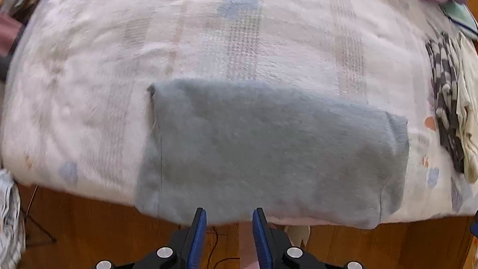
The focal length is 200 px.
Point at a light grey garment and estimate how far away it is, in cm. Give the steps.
Position in the image: (229, 149)
Edges: (270, 215), (275, 86)
Span in pixels = sqrt((275 - 270)**2 + (215 - 86)**2) = 129 px
Actual span ~ 19.7 cm
Depth = focal length * actual span / span in pixels = 200 * 19.7 / 129 = 30.5 cm
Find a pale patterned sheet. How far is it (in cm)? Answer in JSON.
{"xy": [126, 21], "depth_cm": 29.9}
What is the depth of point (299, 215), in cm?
30.3
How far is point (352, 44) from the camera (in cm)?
28.7
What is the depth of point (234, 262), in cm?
91.6
